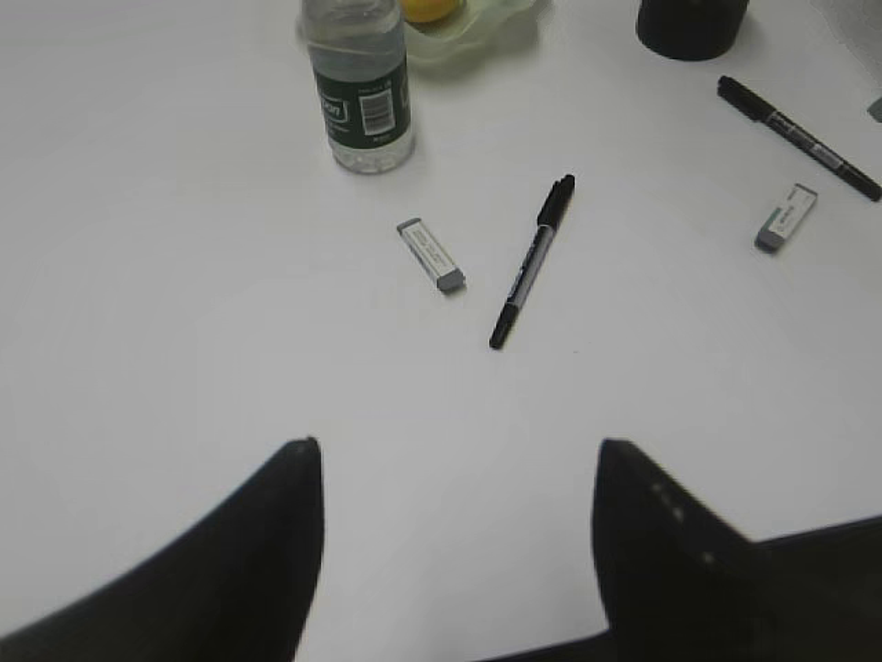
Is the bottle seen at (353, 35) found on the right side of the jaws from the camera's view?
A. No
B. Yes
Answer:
A
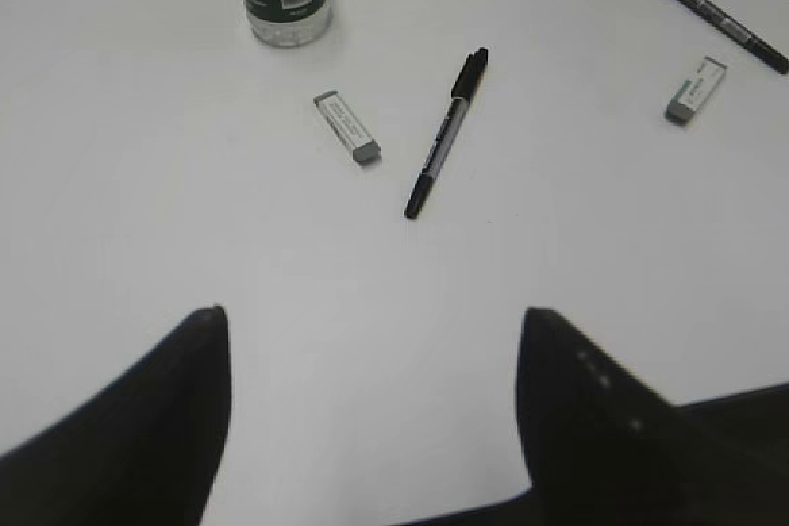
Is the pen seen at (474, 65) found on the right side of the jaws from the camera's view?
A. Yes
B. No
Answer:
A
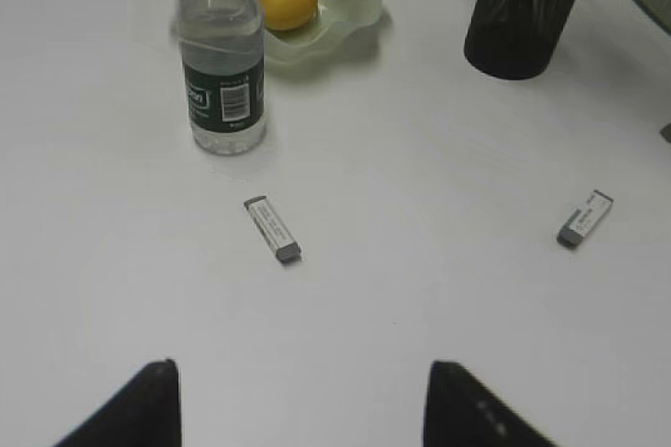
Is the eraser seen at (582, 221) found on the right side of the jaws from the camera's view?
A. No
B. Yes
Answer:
B
